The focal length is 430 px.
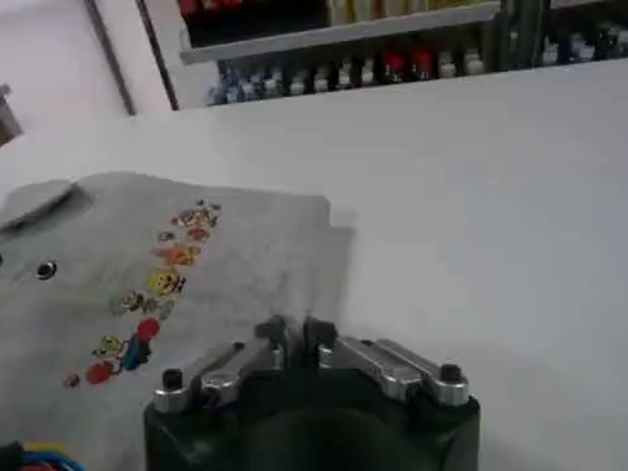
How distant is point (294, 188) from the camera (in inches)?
13.57

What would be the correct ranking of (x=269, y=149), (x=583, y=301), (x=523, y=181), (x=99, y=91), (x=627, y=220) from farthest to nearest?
1. (x=99, y=91)
2. (x=269, y=149)
3. (x=523, y=181)
4. (x=627, y=220)
5. (x=583, y=301)

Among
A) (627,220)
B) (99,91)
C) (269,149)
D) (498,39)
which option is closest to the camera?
(627,220)

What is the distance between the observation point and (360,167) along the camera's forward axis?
0.354 meters

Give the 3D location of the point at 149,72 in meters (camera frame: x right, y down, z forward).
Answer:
(-0.792, -0.780, 1.987)

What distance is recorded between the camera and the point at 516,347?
0.197 m

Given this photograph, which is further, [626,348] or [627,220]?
[627,220]

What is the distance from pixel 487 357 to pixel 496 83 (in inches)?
13.04

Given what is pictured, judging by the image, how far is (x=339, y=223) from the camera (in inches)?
11.74

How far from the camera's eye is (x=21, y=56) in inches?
80.02

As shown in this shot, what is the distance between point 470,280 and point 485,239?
0.037 meters

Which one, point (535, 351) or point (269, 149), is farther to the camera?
point (269, 149)

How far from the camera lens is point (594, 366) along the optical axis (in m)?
0.185

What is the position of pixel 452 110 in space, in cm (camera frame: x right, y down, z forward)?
(12.8, -11.6, 40.5)

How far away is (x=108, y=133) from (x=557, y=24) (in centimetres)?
120.7

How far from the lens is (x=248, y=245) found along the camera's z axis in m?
0.270

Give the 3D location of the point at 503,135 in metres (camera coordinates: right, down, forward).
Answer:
(0.152, -0.081, 0.352)

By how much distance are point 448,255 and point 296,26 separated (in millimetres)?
1102

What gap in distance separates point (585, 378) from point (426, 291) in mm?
80

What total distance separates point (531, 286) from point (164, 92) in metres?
2.131

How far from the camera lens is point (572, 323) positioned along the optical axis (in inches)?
8.03

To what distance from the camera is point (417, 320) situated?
22.0cm

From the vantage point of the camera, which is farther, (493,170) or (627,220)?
(493,170)
